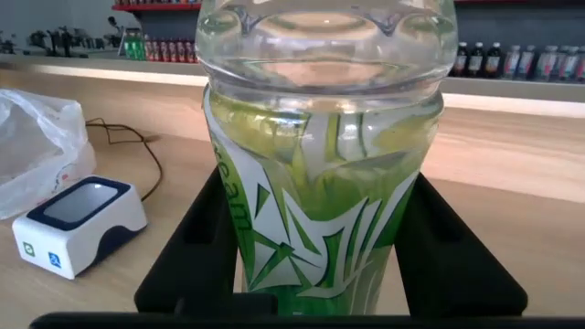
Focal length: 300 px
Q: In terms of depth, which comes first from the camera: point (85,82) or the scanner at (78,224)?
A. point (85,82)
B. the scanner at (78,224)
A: B.
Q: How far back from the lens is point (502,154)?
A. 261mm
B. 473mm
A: B.
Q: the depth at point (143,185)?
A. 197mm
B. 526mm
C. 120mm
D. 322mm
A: B.
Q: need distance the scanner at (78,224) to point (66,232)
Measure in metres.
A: 0.013m
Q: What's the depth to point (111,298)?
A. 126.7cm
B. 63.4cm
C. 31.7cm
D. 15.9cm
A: C.
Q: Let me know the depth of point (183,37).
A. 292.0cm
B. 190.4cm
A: B.
